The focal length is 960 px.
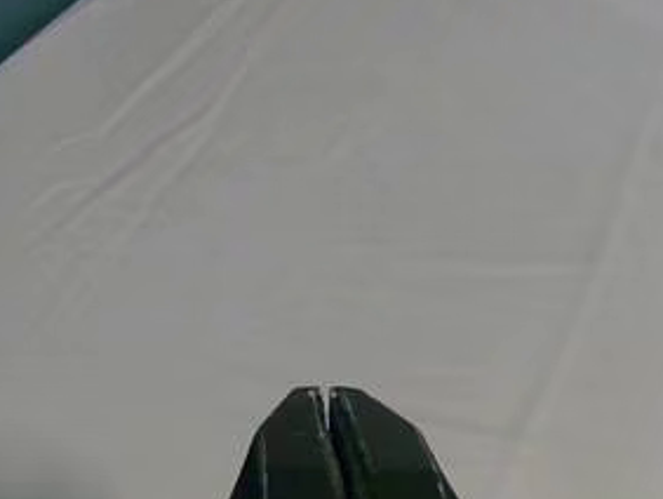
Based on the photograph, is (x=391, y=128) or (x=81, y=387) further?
(x=391, y=128)

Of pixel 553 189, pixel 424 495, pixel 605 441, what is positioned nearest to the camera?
pixel 424 495

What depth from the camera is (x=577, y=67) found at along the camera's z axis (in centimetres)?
62.9

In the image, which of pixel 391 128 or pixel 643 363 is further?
pixel 391 128

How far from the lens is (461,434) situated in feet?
1.446

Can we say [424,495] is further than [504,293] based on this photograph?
No

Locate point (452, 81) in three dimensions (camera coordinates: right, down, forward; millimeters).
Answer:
(74, -104, 618)

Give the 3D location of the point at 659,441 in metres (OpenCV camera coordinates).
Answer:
(0.144, 0.085, 0.436)

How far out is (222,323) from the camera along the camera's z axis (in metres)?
0.486

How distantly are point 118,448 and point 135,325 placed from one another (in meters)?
0.072

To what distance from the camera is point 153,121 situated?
594 mm

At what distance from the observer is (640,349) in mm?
472

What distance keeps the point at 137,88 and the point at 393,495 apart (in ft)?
1.847

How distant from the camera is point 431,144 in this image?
22.70 inches

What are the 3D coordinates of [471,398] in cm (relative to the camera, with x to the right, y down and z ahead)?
(6.4, 7.0, 45.4)

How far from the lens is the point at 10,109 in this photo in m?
0.601

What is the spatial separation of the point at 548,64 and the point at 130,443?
0.365 m

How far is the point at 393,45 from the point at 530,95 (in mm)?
97

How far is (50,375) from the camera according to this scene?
465 mm

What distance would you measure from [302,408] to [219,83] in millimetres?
539

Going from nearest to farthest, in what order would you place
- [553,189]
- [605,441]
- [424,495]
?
[424,495] → [605,441] → [553,189]

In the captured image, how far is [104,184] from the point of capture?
55.5 centimetres

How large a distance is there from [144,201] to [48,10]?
22.4 cm
